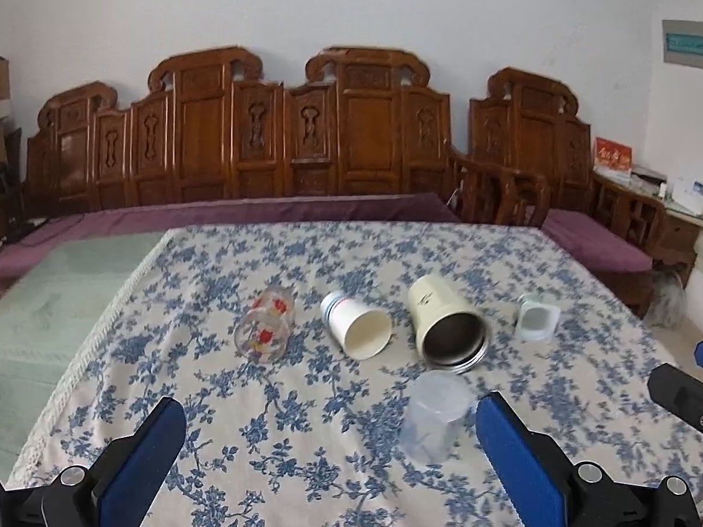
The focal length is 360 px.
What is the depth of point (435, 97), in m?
1.323
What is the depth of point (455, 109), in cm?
138.6
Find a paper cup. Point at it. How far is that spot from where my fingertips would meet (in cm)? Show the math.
Where the fingertips would meet: at (330, 390), depth ≈ 13.1 cm
Paper cup: at (360, 328), depth ≈ 43.6 cm
Ahead = object depth − fingertip depth = 43.6 − 13.1 = 30.5 cm
Right of the fingertips ≈ 3.5 cm
Down from the fingertips ≈ 0.3 cm
Distance = √(ahead² + right² + down²) = √(30.5² + 3.5² + 0.3²) = 30.7 cm
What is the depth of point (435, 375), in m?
0.319
